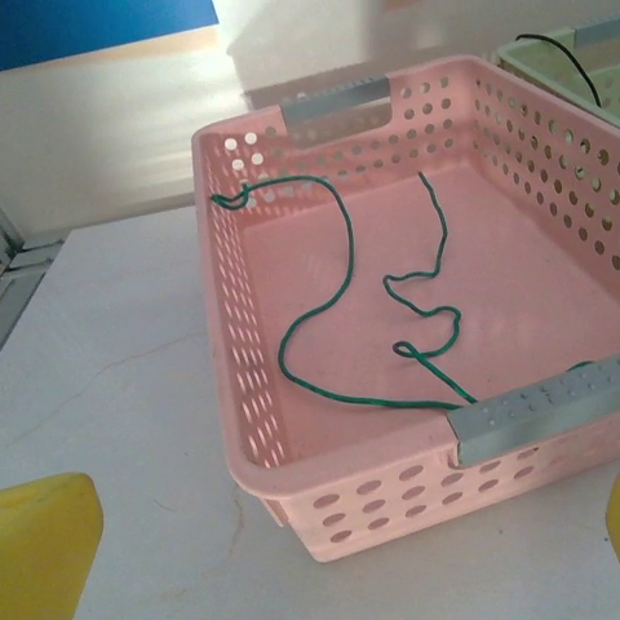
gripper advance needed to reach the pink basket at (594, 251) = 20.2 centimetres
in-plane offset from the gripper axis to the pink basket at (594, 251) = right by 13.8 centimetres / down by 2.2 centimetres
